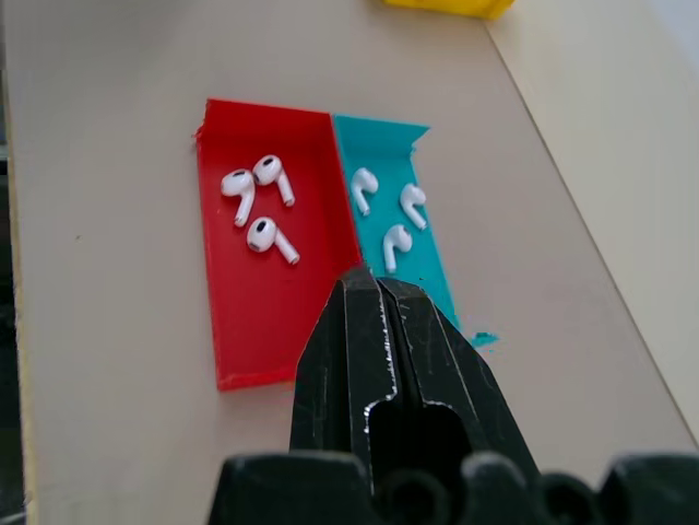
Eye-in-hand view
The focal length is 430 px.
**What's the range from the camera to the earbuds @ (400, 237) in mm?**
271 mm

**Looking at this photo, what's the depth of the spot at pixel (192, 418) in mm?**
196 mm

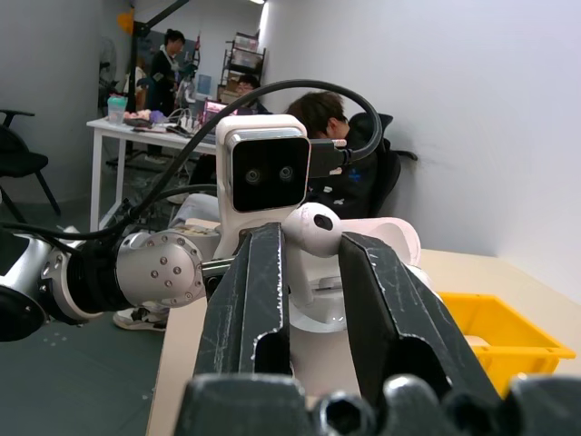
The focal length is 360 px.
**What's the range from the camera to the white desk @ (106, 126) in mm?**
1588 mm

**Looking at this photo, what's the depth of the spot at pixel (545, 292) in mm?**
725 mm

